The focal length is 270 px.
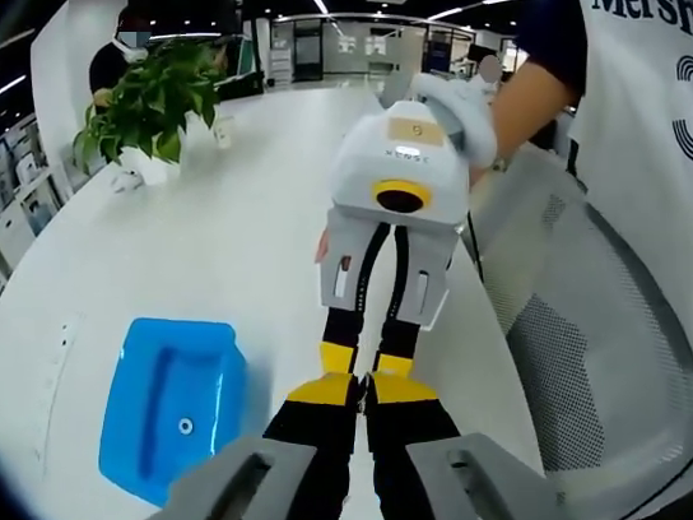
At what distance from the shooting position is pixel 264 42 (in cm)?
463.8

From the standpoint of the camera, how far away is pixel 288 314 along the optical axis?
0.28 meters

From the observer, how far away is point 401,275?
0.548 ft

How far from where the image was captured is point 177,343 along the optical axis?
22.5 cm

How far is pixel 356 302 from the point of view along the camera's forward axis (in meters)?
0.17

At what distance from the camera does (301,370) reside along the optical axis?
23.4cm

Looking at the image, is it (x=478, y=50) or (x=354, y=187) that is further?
(x=478, y=50)

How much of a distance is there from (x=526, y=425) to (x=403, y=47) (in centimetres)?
679.1

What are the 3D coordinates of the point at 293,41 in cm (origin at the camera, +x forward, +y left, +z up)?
(469.9, 132.5, 513.3)

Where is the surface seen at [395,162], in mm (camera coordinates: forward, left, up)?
(109, -21, 42)

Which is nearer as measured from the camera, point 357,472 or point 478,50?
point 357,472

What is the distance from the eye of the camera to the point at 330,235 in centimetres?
17.4

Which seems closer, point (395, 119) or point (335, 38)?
point (395, 119)

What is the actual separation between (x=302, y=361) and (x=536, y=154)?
1.214 ft

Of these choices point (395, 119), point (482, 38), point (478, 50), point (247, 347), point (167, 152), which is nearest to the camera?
point (395, 119)

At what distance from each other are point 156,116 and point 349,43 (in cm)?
644.0

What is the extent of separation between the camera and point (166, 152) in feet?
1.43

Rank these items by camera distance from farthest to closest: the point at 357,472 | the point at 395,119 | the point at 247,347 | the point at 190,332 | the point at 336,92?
the point at 336,92 > the point at 247,347 > the point at 190,332 > the point at 357,472 > the point at 395,119

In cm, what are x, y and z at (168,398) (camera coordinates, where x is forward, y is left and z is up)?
(19.7, 17.8, -13.8)

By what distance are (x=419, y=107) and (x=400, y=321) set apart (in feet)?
0.40

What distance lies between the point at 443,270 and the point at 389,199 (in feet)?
0.21

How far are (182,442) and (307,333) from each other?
0.569ft

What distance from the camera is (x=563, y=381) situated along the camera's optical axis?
7.42 inches
